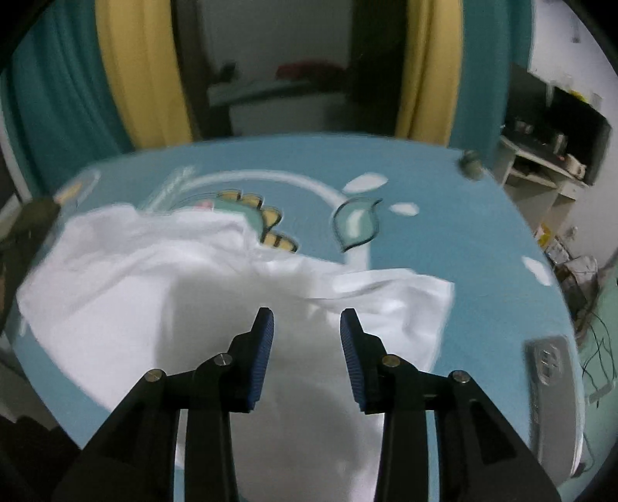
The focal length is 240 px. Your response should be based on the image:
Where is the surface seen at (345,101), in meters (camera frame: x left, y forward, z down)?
(-0.150, 0.787, -0.610)

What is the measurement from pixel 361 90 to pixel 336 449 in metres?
1.01

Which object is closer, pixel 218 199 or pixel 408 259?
pixel 408 259

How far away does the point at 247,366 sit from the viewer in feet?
0.25

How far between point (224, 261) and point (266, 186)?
5.81 inches

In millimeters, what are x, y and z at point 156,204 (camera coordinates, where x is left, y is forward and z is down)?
(227, 299, -77)

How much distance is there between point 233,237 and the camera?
0.696ft

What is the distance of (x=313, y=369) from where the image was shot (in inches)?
5.42

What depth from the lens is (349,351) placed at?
0.313ft

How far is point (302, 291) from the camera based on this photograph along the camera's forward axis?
180mm

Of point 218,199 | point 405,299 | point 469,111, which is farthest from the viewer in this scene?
point 469,111

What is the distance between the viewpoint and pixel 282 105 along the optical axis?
2.558 ft

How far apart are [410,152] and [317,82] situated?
2.046 ft

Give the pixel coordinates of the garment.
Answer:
(162, 294)

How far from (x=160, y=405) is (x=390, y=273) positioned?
0.18 metres

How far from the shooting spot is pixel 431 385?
0.07m

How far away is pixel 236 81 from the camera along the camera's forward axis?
2.059 feet

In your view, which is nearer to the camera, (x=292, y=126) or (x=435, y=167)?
(x=435, y=167)
